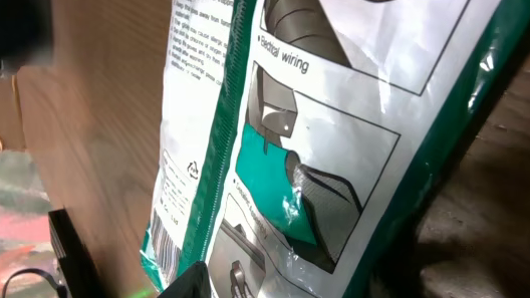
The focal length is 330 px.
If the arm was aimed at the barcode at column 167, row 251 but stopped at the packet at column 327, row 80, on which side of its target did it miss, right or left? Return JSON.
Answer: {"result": "right"}
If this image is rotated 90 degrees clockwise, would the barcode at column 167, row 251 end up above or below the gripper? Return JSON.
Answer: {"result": "above"}
